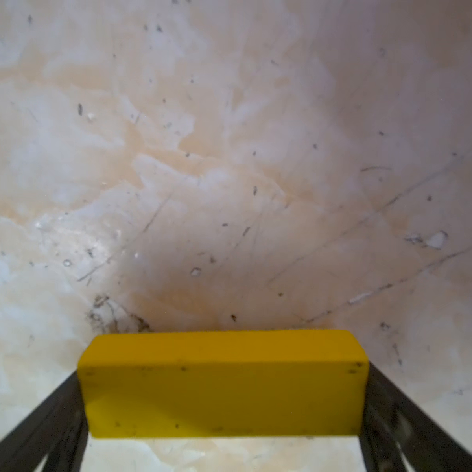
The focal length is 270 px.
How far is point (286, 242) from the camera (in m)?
0.095
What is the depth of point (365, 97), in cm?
8.5
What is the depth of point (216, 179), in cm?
9.0
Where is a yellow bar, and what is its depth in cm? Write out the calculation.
Position in the image: (231, 382)
Edge pixels: (81, 386), (366, 382)
Size in pixels = √((366 - 81)² + (386 - 382)²) = 285 px
Real size ≈ 8.9 cm
Depth = focal length × real size / size in pixels = 270 × 8.9 / 285 = 8.4 cm
